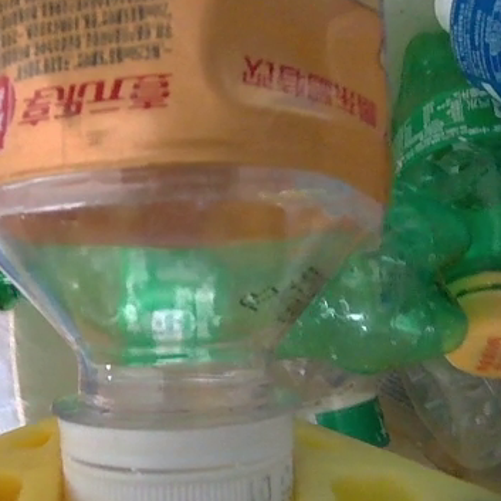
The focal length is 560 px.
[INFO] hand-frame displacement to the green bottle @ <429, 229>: right: 7.5 centimetres, up: 0.1 centimetres and forward: 8.2 centimetres
